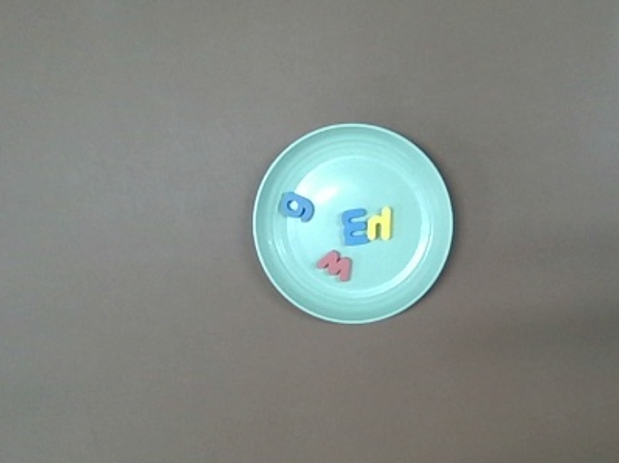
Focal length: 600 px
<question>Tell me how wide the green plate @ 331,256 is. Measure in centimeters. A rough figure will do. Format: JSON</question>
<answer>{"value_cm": 20}</answer>
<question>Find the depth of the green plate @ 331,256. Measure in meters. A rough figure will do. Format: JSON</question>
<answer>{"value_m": 0.62}</answer>
